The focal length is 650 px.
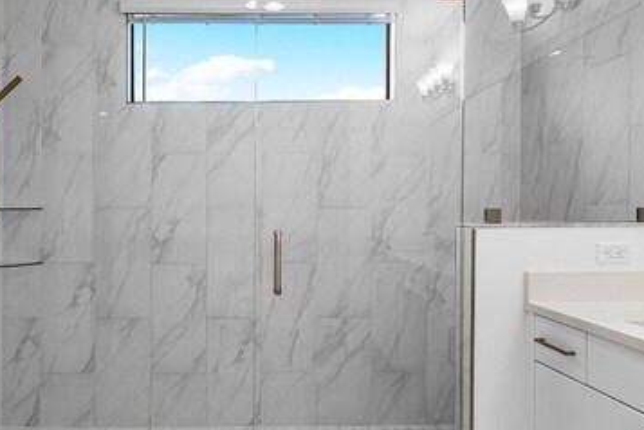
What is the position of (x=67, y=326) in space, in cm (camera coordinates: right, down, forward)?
(-95, 42, 234)

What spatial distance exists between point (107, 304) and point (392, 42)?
1.39 metres

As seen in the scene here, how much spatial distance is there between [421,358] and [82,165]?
55.1 inches

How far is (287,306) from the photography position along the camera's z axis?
2330 mm

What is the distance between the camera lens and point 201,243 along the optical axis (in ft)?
7.68

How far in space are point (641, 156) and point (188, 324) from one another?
5.44 feet

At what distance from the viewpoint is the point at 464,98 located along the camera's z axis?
7.30ft

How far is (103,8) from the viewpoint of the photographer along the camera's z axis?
2.29 m

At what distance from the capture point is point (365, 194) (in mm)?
2313

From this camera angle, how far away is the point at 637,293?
2.19 metres

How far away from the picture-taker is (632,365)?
1.61 metres

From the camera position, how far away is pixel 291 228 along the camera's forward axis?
7.64 feet

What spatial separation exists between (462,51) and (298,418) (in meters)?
1.39

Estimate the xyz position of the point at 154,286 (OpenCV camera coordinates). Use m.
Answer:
(-0.62, 0.26, 2.33)

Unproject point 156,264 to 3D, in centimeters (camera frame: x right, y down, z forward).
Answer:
(-61, 18, 233)

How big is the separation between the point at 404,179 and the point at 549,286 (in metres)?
0.57

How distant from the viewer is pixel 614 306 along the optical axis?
6.76ft

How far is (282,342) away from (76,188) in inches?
36.8
